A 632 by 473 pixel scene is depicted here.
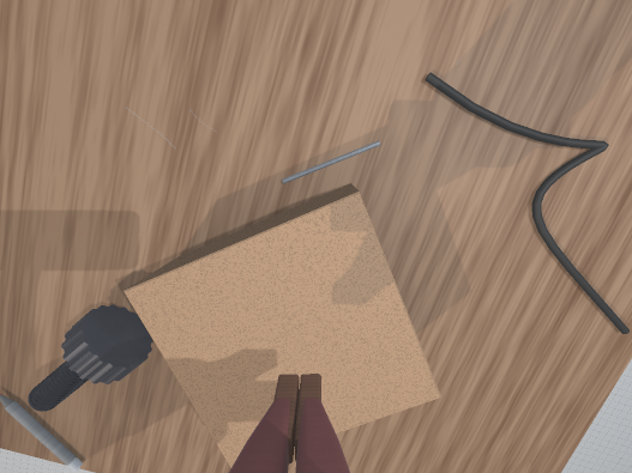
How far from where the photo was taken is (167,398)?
25.6cm

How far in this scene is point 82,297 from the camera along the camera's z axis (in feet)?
0.785

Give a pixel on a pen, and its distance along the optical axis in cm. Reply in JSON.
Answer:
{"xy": [40, 432], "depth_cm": 26.1}

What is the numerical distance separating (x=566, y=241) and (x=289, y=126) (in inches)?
8.02

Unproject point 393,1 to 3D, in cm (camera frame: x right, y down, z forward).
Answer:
(4.7, -13.9, 18.7)

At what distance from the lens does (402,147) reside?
0.205 metres

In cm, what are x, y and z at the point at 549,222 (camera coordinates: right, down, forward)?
(16.0, -1.0, 21.1)

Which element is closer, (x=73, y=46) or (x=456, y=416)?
(x=73, y=46)

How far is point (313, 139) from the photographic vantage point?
20.6 cm

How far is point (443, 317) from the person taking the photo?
230 millimetres

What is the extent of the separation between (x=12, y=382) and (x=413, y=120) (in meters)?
0.357

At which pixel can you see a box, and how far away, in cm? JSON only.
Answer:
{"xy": [287, 320], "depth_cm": 16.7}

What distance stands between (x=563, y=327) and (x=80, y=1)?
38.3cm

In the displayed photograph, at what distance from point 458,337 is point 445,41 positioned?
20.0 centimetres

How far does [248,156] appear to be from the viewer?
0.211 m

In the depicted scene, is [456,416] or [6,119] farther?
[456,416]

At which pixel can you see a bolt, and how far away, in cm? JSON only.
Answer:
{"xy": [95, 355], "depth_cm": 19.6}

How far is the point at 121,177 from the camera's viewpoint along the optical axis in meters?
0.218

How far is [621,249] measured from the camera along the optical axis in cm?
21.3
